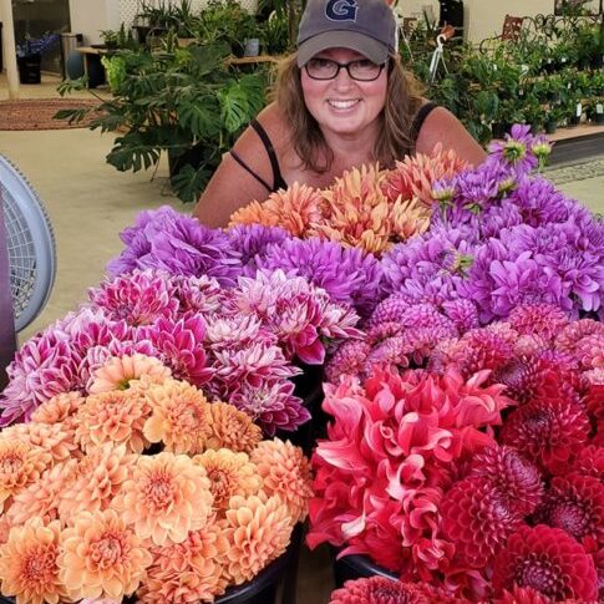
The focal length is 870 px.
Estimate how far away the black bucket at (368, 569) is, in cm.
74.6
